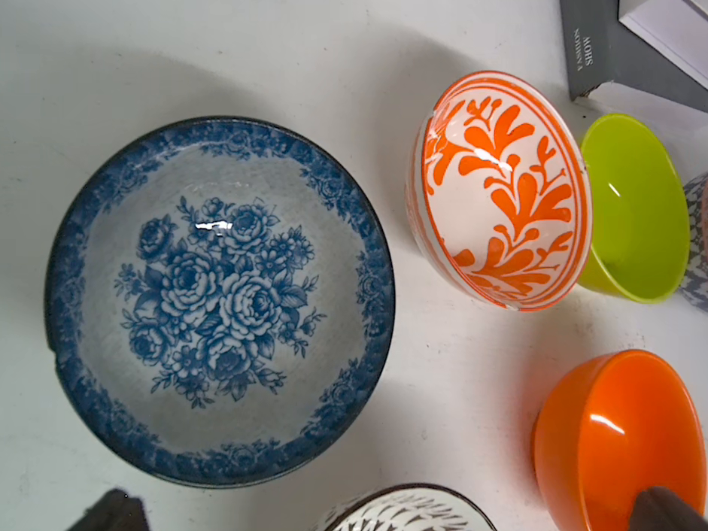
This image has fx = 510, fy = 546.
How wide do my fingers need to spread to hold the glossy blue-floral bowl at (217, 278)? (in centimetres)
11.8 cm

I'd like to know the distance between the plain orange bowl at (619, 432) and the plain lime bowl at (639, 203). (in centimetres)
14.5 cm

